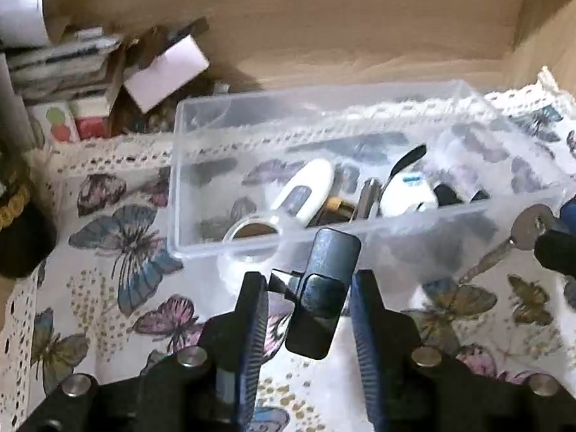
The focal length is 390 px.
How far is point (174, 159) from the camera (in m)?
0.231
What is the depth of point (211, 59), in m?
0.387
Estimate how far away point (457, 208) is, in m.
0.204
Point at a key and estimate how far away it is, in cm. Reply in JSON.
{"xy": [532, 226], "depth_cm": 16.6}
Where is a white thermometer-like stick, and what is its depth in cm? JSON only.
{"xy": [304, 194], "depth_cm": 28.8}
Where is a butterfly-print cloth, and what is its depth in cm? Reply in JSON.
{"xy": [121, 251], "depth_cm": 25.5}
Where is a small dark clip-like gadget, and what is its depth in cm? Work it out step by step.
Location: (323, 292)
Edges: (288, 351), (327, 228)
Size in the image = √((327 − 288)² + (351 − 228)²) = 129 px
Physical size ≈ 4.3 cm
Depth = focal length × physical size ÷ size in the image = 390 × 4.3 ÷ 129 = 13.0 cm
